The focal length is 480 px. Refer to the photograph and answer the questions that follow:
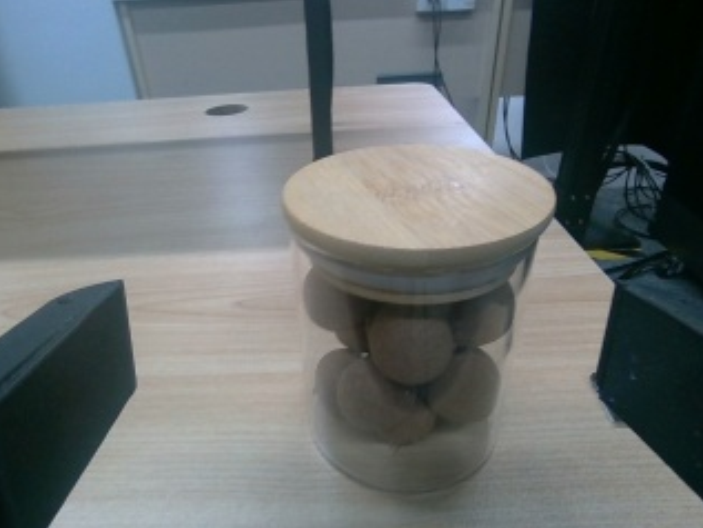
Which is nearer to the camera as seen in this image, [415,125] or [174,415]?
[174,415]

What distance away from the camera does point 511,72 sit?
1644 millimetres

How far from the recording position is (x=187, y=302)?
0.702 feet

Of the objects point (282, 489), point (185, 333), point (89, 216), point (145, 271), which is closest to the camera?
point (282, 489)

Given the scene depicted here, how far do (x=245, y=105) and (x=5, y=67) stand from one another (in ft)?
4.89

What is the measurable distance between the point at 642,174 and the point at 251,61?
130.7cm

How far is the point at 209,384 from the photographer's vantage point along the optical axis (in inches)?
6.84

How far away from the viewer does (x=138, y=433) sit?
0.15 m

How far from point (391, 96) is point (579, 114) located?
104.8 cm

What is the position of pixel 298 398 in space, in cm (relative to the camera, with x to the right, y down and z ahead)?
(-1.9, 4.7, 16.9)

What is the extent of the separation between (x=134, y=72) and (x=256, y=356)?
1687 mm

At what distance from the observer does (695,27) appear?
1.25 m

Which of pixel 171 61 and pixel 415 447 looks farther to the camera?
pixel 171 61

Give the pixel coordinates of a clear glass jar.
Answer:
(411, 364)

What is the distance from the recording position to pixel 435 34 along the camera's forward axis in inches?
61.67

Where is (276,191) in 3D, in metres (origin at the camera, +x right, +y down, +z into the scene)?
(-0.051, -0.048, 0.321)

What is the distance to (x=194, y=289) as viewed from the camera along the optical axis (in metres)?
0.22

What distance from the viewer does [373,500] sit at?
0.452ft
